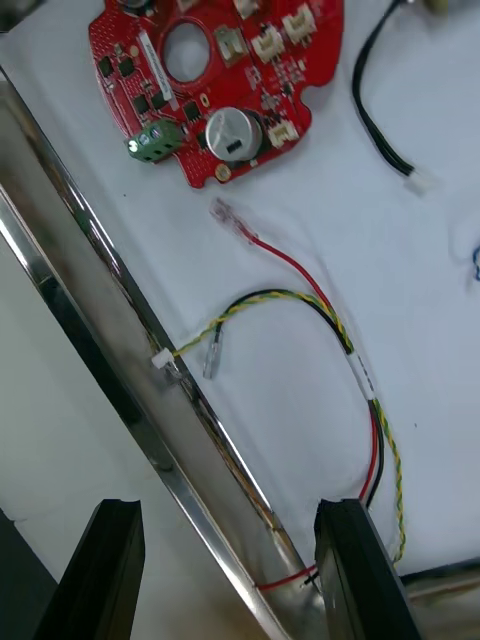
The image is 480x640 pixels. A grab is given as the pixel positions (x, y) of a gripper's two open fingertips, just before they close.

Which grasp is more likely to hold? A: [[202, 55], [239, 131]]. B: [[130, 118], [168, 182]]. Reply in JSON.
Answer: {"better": "B", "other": "misses"}

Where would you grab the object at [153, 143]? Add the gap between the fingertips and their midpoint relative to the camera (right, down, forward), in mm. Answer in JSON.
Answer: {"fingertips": [[136, 104], [181, 181]], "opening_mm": 32, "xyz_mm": [-27, -66, 147]}

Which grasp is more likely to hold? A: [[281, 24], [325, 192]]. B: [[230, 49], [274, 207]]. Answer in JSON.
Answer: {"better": "B", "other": "misses"}

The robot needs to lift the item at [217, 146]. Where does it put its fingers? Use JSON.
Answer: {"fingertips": [[226, 76], [266, 187]]}

